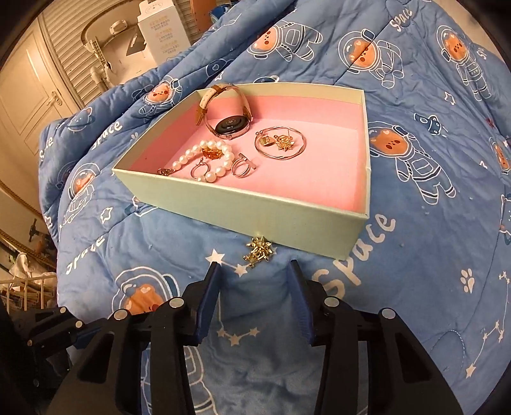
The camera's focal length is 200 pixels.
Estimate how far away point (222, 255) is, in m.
0.130
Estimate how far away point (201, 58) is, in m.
0.234
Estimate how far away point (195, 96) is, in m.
0.208
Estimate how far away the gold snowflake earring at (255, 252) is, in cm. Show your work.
Physical size ≈ 1.8 cm
Endpoints: (248, 261), (267, 241)
Size in the image = sqrt((267 - 248)^2 + (261 - 241)^2) = 28 px
Depth = focal length * physical size / size in the image = 200 * 1.8 / 28 = 12.9 cm
